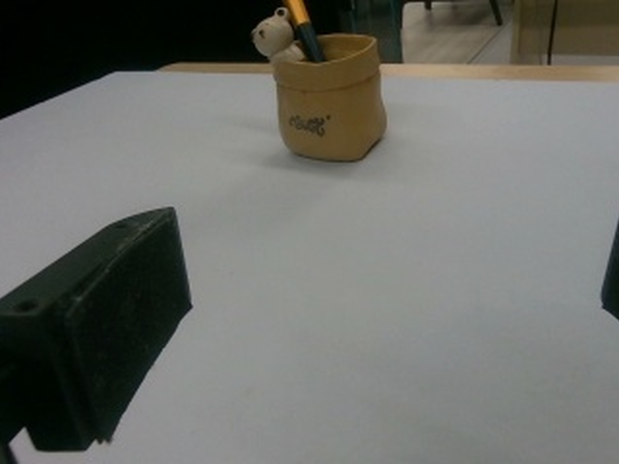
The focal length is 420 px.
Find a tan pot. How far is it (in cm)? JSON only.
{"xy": [329, 99], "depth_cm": 29.5}
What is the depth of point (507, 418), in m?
0.150
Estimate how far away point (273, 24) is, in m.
0.287
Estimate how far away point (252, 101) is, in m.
0.469
